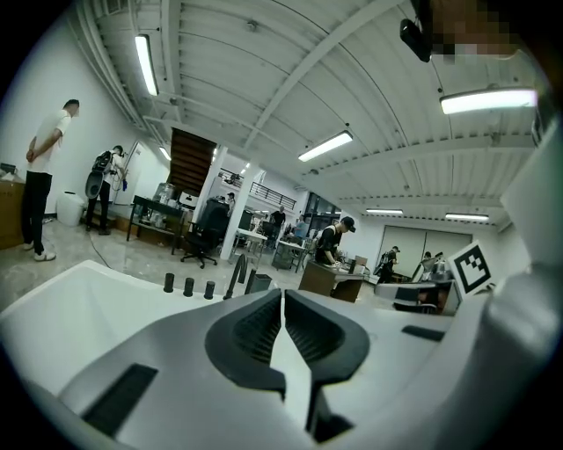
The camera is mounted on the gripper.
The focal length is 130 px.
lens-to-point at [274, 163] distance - 352cm
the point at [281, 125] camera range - 220cm
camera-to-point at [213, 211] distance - 267cm
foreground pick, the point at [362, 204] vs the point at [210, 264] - The point at [210, 264]
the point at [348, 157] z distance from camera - 251cm
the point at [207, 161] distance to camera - 351cm
